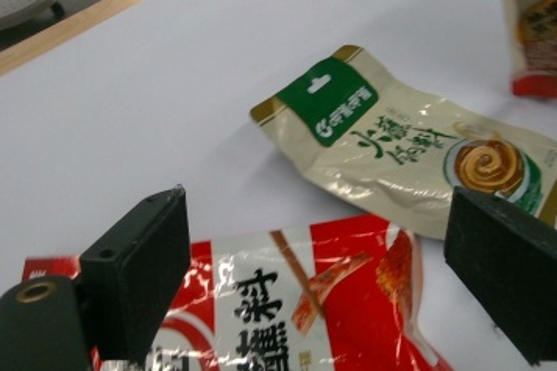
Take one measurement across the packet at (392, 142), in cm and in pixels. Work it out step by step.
Real size ~ 17.5 cm
Opposite edges: (283, 90), (554, 221)
Apparent size = sqrt((554 - 283)**2 + (221 - 90)**2) = 301 px
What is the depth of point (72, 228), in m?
0.225
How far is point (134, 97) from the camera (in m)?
0.288
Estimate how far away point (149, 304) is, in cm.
7.5
